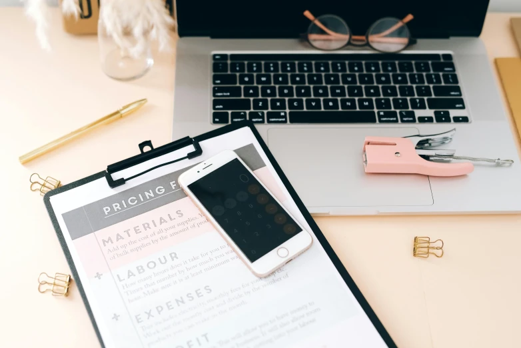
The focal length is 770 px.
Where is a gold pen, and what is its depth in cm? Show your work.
Pixel: (81, 131)
Edge pixels: (20, 161), (145, 101)
Span in the image = √((145 - 20)² + (161 - 101)²) = 139 px
Physical span ≈ 14.4 cm
Distance = focal length · physical span / span in the image = 770 · 14.4 / 139 = 79.8 cm
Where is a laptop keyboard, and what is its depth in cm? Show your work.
Pixel: (336, 89)
Edge pixels: (212, 87), (460, 89)
Span in the image = √((460 - 212)² + (89 - 87)²) = 248 px
Physical span ≈ 26.8 cm
Distance = focal length · physical span / span in the image = 770 · 26.8 / 248 = 83.2 cm
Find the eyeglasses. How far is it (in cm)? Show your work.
Pixel: (373, 38)
Edge pixels: (308, 31), (414, 39)
Span in the image = √((414 - 308)² + (39 - 31)²) = 106 px
Physical span ≈ 12.0 cm
Distance = focal length · physical span / span in the image = 770 · 12.0 / 106 = 87.2 cm
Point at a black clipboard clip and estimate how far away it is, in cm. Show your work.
Pixel: (150, 156)
Edge pixels: (104, 175), (198, 141)
Span in the image = √((198 - 104)² + (175 - 141)²) = 100 px
Physical span ≈ 9.8 cm
Distance = focal length · physical span / span in the image = 770 · 9.8 / 100 = 75.5 cm
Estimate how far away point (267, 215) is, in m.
0.73
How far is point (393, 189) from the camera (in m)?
0.76
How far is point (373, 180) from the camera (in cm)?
76.7
